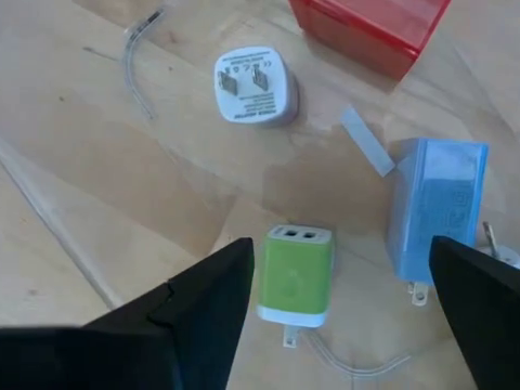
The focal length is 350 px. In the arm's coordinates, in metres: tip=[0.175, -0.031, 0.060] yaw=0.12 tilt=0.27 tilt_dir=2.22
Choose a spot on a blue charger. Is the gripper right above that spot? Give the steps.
Blue charger: at (437, 211)
Going straight down, the gripper lands at: (353, 210)
Gap right in the picture ≈ 0.032 m
Gap up in the picture ≈ 0.008 m
Picture right, in the arm's axes = (cos(yaw), sin(yaw)) = (cos(0.12), sin(0.12)) = (0.993, 0.120)
Picture up, in the arm's axes = (-sin(yaw), cos(yaw)) = (-0.120, 0.993)
Move = gap right · picture right + gap up · picture up = 0.032 · (0.993, 0.120) + 0.008 · (-0.120, 0.993) = (0.031, 0.012) m
New position = tip + move = (0.175, -0.031) + (0.031, 0.012) = (0.206, -0.019) m
Length of the move = √(0.031² + 0.012²) = 0.033 m
Lined up (within 0.02 m)? 0.033 ≥ 0.02, so no
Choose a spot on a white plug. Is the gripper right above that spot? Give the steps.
White plug: at (251, 88)
Going straight down, the gripper lands at: (353, 210)
Gap right in the picture ≈ -0.041 m
Gap up in the picture ≈ 0.055 m
Picture right, in the arm's axes = (cos(yaw), sin(yaw)) = (cos(0.12), sin(0.12)) = (0.993, 0.120)
Picture up, in the arm's axes = (-sin(yaw), cos(yaw)) = (-0.120, 0.993)
Move = gap right · picture right + gap up · picture up = -0.041 · (0.993, 0.120) + 0.055 · (-0.120, 0.993) = (-0.047, 0.050) m
New position = tip + move = (0.175, -0.031) + (-0.047, 0.050) = (0.128, 0.019) m
Length of the move = √((-0.047)² + 0.050²) = 0.069 m
Lined up (within 0.02 m)? 0.069 ≥ 0.02, so no
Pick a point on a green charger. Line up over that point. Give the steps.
Green charger: at (291, 275)
Going straight down, the gripper lands at: (353, 210)
Gap right in the picture ≈ -0.025 m
Gap up in the picture ≈ -0.023 m
Picture right, in the arm's axes = (cos(yaw), sin(yaw)) = (cos(0.12), sin(0.12)) = (0.993, 0.120)
Picture up, in the arm's axes = (-sin(yaw), cos(yaw)) = (-0.120, 0.993)
Move = gap right · picture right + gap up · picture up = -0.025 · (0.993, 0.120) + (-0.023) · (-0.120, 0.993) = (-0.022, -0.026) m
New position = tip + move = (0.175, -0.031) + (-0.022, -0.026) = (0.153, -0.057) m
Length of the move = √((-0.022)² + (-0.026)²) = 0.034 m
Lined up before the move (within 0.02 m)? 0.034 ≥ 0.02, so no
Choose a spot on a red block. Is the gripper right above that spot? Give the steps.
Red block: at (368, 26)
Going straight down, the gripper lands at: (353, 210)
Gap right in the picture ≈ 0.006 m
Gap up in the picture ≈ 0.076 m
Picture right, in the arm's axes = (cos(yaw), sin(yaw)) = (cos(0.12), sin(0.12)) = (0.993, 0.120)
Picture up, in the arm's axes = (-sin(yaw), cos(yaw)) = (-0.120, 0.993)
Move = gap right · picture right + gap up · picture up = 0.006 · (0.993, 0.120) + 0.076 · (-0.120, 0.993) = (-0.003, 0.076) m
New position = tip + move = (0.175, -0.031) + (-0.003, 0.076) = (0.172, 0.045) m
Length of the move = √((-0.003)² + 0.076²) = 0.076 m
Lined up (within 0.02 m)? 0.076 ≥ 0.02, so no
